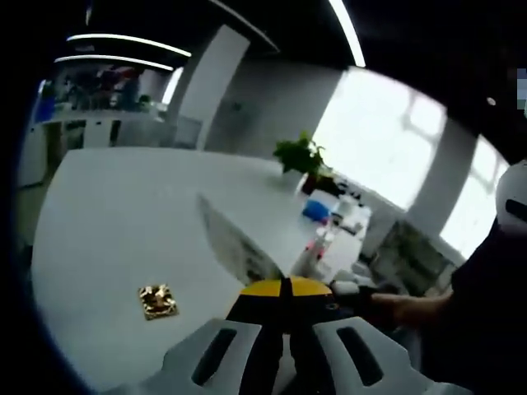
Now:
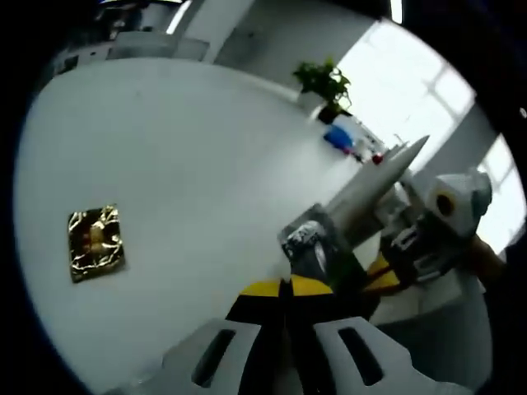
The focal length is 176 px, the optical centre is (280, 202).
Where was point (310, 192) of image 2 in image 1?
[282, 268]
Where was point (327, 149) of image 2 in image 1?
[307, 223]
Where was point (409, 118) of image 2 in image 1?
[392, 160]
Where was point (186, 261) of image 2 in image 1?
[208, 310]
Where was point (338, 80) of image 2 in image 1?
[312, 155]
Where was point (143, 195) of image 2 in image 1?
[181, 280]
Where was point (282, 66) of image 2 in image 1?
[268, 138]
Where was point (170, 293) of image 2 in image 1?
[201, 324]
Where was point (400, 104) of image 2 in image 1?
[381, 149]
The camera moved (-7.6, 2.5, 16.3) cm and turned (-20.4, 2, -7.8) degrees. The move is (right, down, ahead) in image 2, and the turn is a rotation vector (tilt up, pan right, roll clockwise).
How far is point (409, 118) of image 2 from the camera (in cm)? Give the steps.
Same point in image 1: (392, 160)
Lens distortion: too large to triangulate
Estimated depth: about 155.3 cm
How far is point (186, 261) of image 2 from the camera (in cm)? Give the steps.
Same point in image 1: (208, 310)
Lens distortion: too large to triangulate
Estimated depth: about 12.4 cm
